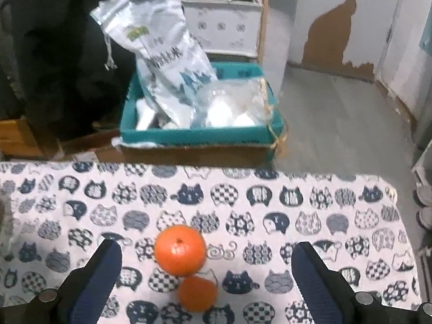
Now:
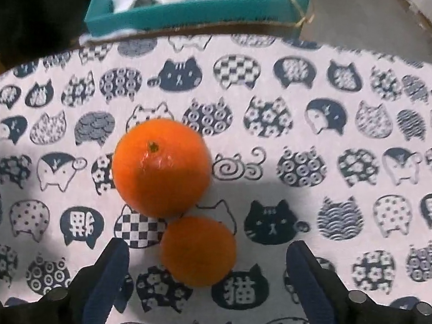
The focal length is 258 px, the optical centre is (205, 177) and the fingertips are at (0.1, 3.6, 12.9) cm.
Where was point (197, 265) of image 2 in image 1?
[195, 302]
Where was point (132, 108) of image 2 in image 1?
[161, 212]
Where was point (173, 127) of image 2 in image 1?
[188, 231]
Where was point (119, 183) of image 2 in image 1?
[158, 257]
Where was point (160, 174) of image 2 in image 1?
[182, 256]
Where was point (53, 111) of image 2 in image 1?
[106, 204]
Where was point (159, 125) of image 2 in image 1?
[181, 229]
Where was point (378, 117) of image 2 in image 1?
[311, 221]
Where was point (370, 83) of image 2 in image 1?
[309, 198]
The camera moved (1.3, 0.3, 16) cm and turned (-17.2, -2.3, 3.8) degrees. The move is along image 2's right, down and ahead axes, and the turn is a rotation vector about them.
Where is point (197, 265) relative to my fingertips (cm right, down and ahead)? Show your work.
In image 1: (195, 302)
Lens distortion: too large to triangulate
Estimated depth: about 13.8 cm
Right of the camera: about -0.4 cm
Down from the camera: about 4.9 cm
Offset = (right, down, depth) - fingertips = (-0.4, 4.9, 13.8) - (0.1, 3.6, 12.9) = (-0.5, 1.3, 0.9) cm
Would closing now pinch that exact spot? maybe
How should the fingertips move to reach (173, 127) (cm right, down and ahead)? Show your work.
In image 1: (188, 231)
Lens distortion: small
With the camera's turn undone = (188, 231) rotated by (17.2, 2.3, -3.8) degrees = (200, 153)
Parallax in x = 200 - 173 = 27 px
Pixels from centre = 200 - 205 = -5 px
Depth = (focal length * move right - pixels from centre * move ahead) / parallax = (258 * 1.3 - (-5) * 16) / 27 = (335.4 - (-80)) / 27 = 415.4 / 27 = 15.4 cm
Right of the camera = (x - centre x) * depth / focal length = (173 - 205) * 15.4 / 258 = -1.9 cm
Down from the camera = (y - centre y) * depth / focal length = (127 - 177) * 15.4 / 258 = -3.0 cm
Offset = (right, down, depth) - fingertips = (-1.9, -3.0, 15.4) - (0.1, 3.6, 12.9) = (-2.0, -6.6, 2.5) cm
Would closing now pinch that exact spot? no
